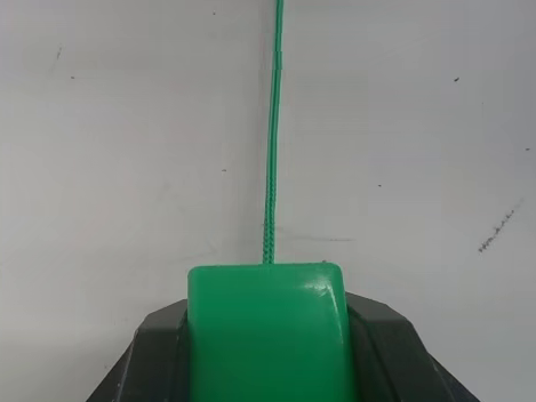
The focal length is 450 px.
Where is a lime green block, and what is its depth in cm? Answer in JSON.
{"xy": [269, 324], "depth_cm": 7.8}
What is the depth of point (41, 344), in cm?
10.4
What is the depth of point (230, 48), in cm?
12.7
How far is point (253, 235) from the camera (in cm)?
11.0
